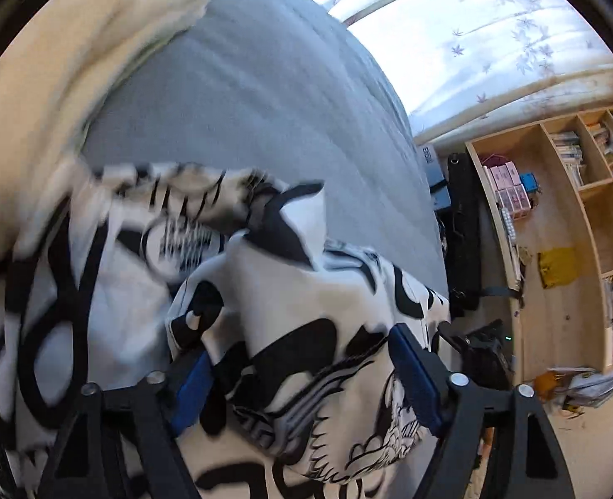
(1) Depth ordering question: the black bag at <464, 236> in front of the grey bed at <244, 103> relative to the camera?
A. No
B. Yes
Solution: A
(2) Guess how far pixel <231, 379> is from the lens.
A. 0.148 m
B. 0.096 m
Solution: B
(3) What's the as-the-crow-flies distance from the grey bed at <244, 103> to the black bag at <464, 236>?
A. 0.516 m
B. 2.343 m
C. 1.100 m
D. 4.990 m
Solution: C
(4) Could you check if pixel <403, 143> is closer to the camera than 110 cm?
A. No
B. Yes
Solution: B
